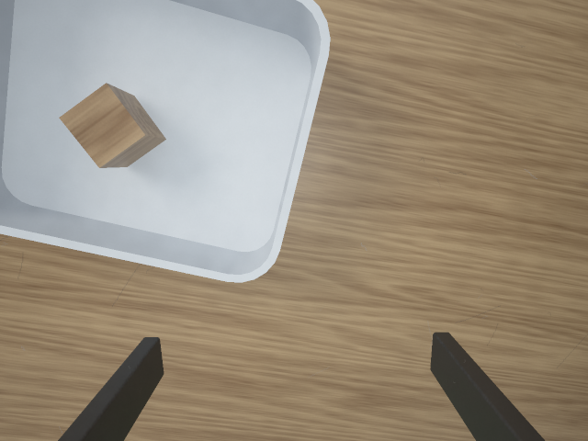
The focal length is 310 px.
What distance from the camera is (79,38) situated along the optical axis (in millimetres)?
172

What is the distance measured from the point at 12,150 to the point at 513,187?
0.316m

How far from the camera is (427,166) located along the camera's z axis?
0.199 metres

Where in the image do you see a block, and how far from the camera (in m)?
[112,127], 0.154 m

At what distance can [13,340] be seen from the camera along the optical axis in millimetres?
207

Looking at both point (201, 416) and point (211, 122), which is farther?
point (201, 416)

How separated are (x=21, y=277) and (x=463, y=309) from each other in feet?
0.991

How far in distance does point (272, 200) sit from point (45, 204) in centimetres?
14.0

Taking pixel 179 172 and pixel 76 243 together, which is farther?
pixel 179 172

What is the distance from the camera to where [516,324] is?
0.225 meters

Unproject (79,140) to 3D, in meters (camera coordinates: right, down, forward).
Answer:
(-0.109, -0.041, 0.154)

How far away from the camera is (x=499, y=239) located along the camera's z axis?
0.211 m

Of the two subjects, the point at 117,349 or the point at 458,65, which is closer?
the point at 458,65

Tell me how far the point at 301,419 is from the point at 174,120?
9.02 inches

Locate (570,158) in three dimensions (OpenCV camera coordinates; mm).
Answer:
(184, -41, 203)

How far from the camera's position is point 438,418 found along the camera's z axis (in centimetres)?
23.7

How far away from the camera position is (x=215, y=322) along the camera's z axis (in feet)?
0.697

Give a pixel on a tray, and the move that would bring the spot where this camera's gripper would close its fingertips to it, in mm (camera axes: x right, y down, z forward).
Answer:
(204,112), offset (-55, -114, 70)

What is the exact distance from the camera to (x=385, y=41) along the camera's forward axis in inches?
7.23
